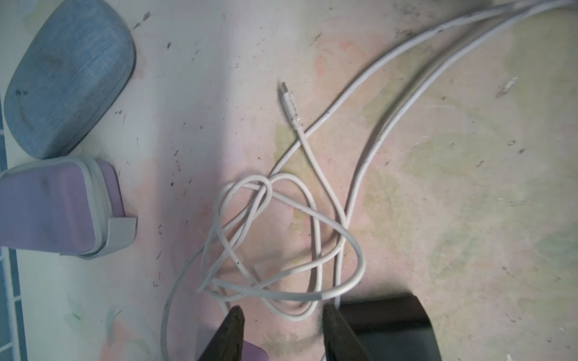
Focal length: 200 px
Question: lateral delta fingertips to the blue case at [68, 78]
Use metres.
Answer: left: 0.164 metres

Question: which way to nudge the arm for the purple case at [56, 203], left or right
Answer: left

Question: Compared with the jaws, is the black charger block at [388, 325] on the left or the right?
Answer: right

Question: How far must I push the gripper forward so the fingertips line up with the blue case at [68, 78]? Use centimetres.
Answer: 11.4 centimetres

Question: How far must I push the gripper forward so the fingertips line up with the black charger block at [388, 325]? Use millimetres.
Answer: 12 millimetres

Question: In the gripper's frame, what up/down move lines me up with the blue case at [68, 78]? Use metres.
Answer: up: 0.092 metres

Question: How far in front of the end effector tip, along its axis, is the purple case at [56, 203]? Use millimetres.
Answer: 72 millimetres

